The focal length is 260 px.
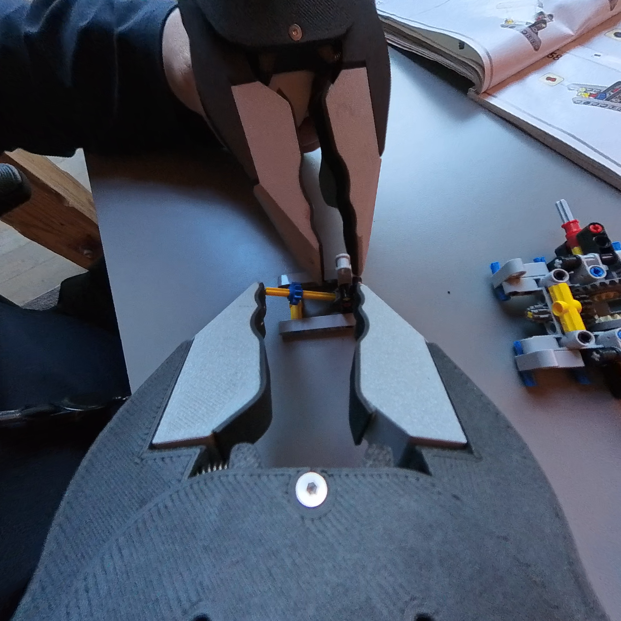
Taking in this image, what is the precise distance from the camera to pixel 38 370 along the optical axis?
19.4cm

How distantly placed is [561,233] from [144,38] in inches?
11.70

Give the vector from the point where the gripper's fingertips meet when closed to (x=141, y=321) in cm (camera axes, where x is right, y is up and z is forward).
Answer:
(-11.9, -2.2, 3.1)

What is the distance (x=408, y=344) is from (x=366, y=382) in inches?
0.96

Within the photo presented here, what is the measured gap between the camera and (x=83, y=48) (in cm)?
17.9

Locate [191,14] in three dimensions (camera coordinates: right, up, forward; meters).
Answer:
(-0.049, 0.121, 0.106)

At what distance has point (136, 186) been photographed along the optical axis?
0.23 m

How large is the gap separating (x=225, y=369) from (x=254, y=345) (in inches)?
0.54

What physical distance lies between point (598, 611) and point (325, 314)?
0.14 m

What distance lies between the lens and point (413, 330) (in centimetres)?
9.8

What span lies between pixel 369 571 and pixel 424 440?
30 mm

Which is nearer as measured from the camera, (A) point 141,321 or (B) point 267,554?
(B) point 267,554

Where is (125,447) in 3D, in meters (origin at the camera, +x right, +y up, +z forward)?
(-0.043, -0.032, 0.060)

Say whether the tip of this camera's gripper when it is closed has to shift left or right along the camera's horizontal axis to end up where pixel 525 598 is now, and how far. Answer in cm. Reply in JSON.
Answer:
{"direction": "right", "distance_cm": 3.2}

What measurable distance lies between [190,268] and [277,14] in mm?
147

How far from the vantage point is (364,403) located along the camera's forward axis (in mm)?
71

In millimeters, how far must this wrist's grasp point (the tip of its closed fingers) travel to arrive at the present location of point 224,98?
96

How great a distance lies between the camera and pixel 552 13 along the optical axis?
208 millimetres

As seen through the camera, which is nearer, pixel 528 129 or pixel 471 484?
pixel 471 484

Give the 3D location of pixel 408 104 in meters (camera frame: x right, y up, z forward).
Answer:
(0.085, 0.179, 0.226)

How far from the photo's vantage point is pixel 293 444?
14.3 cm

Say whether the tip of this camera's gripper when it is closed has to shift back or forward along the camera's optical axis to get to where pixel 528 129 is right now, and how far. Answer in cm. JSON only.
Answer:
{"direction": "forward", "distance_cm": 4.3}

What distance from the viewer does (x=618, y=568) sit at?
10.9 cm

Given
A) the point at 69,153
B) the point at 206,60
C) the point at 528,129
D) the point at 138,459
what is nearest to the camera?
the point at 138,459

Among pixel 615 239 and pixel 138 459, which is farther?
pixel 615 239

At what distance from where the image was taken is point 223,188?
8.69 inches

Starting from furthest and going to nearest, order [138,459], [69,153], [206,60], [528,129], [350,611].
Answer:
1. [69,153]
2. [528,129]
3. [206,60]
4. [138,459]
5. [350,611]
